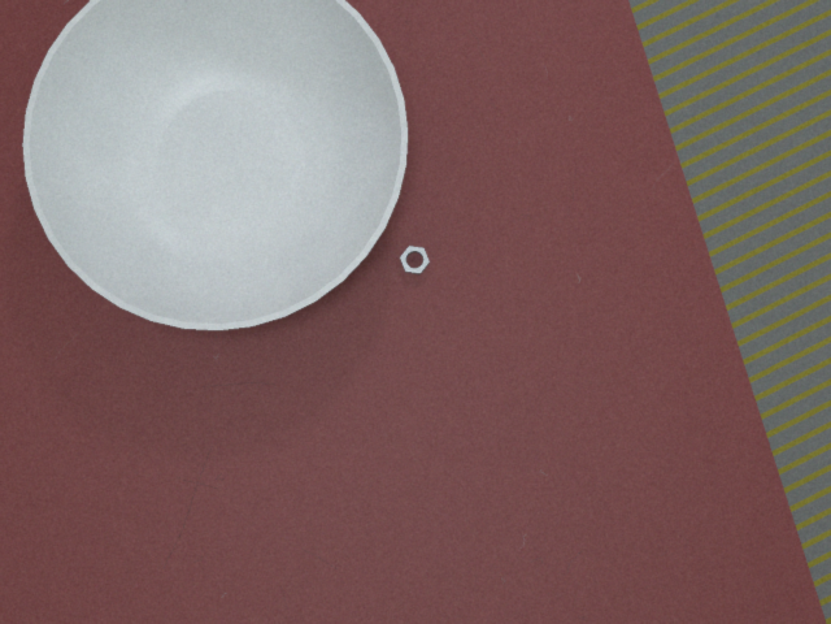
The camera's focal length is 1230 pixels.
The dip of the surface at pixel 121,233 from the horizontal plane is 42°.
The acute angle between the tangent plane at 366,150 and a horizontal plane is 48°.
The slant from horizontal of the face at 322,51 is 49°.
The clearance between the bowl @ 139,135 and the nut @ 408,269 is 3.0 cm.
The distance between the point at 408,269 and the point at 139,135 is 15.3 cm.
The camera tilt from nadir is 6°.
